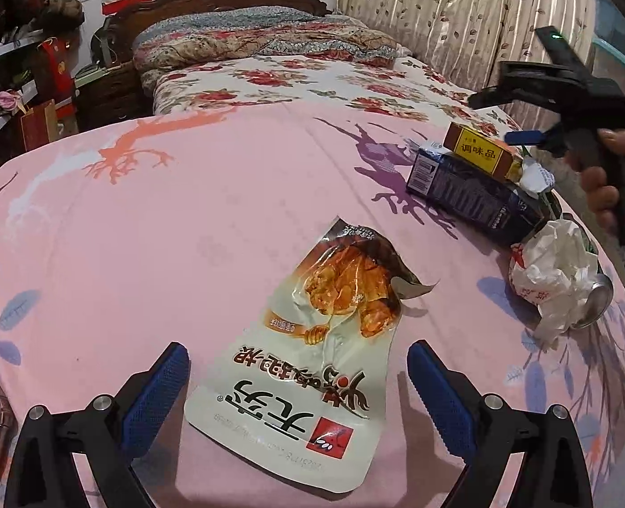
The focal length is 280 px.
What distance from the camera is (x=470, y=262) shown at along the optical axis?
0.191 meters

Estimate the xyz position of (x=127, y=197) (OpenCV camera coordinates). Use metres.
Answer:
(-0.152, -0.050, 0.186)

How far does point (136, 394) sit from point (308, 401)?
0.070 metres

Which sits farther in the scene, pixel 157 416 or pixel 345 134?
pixel 345 134

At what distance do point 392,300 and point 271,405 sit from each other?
3.17 inches

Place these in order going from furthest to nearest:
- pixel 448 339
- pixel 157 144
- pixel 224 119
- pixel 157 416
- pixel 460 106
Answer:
pixel 460 106, pixel 224 119, pixel 157 144, pixel 448 339, pixel 157 416

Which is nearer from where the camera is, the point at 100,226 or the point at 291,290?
the point at 291,290

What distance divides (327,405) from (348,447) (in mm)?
22

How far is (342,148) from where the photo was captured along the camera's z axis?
0.284 m

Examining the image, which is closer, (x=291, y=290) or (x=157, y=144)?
(x=291, y=290)

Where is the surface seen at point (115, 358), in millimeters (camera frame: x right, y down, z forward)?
(-99, 52, 104)

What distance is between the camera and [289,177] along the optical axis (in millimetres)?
226

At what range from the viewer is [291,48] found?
108.2 cm

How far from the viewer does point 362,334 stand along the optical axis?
0.127m

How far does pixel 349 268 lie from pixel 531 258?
0.144 m

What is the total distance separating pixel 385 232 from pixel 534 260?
11.9cm

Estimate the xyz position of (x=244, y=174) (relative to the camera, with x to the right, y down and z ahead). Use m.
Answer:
(-0.057, -0.069, 0.222)

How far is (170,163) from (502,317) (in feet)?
1.012

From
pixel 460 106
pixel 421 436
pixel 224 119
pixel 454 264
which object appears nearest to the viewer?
pixel 421 436

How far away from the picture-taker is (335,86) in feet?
2.455

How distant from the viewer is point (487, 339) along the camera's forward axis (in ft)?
0.483

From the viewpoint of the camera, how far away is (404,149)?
0.318 meters

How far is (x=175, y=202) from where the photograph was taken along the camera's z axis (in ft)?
0.615
